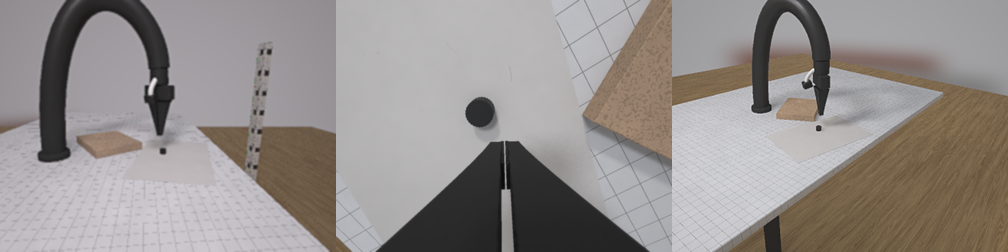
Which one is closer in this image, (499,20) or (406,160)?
(499,20)

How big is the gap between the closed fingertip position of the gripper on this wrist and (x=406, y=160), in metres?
0.114

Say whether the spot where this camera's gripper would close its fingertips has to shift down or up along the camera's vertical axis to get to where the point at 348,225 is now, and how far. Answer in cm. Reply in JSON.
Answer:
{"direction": "down", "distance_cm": 8.9}

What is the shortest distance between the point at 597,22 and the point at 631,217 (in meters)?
0.184

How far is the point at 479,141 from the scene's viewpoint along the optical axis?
18.3 centimetres

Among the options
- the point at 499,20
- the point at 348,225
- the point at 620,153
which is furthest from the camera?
the point at 348,225

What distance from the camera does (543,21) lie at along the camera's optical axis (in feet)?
0.507

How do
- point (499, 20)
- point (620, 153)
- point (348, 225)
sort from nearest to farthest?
1. point (499, 20)
2. point (620, 153)
3. point (348, 225)

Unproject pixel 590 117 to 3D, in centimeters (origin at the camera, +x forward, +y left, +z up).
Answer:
(15.8, -6.7, 0.7)

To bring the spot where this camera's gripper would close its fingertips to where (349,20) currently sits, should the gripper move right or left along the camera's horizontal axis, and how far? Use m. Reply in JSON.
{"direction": "left", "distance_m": 0.120}

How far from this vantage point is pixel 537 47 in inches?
6.29

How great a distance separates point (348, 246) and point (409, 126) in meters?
0.162

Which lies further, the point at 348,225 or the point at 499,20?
the point at 348,225

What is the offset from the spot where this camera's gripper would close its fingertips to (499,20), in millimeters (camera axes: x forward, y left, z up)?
(30, 4, 96)

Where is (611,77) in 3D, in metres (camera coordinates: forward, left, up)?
(0.154, -0.081, 0.036)

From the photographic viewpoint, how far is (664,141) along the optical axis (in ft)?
0.497

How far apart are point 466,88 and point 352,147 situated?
120 mm

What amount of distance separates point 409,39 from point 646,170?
0.769ft

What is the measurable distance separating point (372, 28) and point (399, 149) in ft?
0.333

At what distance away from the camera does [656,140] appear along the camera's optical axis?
0.151 m

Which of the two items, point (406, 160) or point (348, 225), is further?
point (348, 225)

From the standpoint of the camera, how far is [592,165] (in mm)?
187

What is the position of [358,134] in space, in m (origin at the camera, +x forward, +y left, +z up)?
(0.184, 0.131, -0.008)

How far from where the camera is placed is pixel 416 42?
0.161 m

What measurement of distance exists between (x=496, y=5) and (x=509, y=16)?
13mm

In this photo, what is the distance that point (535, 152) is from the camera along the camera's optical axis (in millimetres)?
185

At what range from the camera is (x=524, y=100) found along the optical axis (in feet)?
0.564
